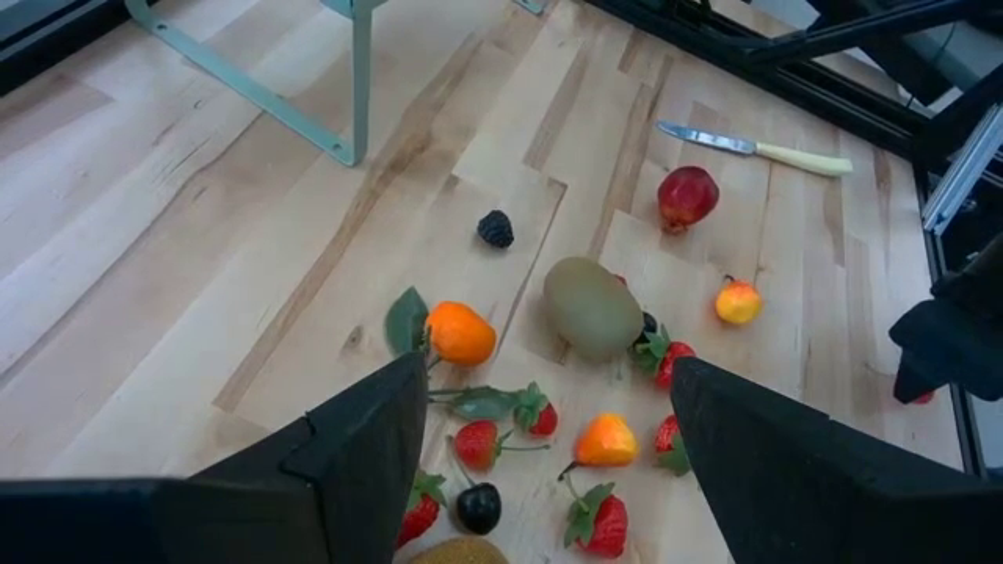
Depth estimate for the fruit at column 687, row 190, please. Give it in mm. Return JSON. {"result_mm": 403}
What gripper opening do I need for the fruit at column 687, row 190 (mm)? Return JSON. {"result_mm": 47}
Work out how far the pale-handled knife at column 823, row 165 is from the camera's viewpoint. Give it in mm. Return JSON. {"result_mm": 514}
